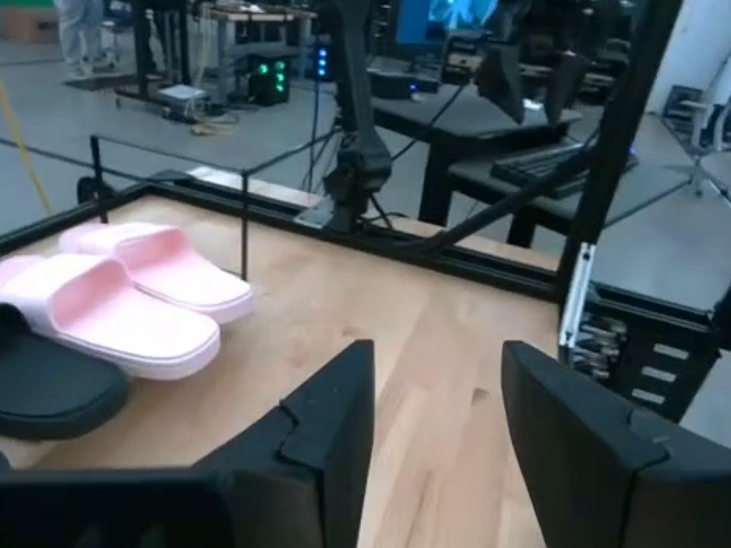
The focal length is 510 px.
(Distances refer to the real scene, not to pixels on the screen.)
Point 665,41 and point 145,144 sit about 371 centimetres from each other.
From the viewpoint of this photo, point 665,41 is 58 centimetres away.
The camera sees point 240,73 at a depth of 506 centimetres.
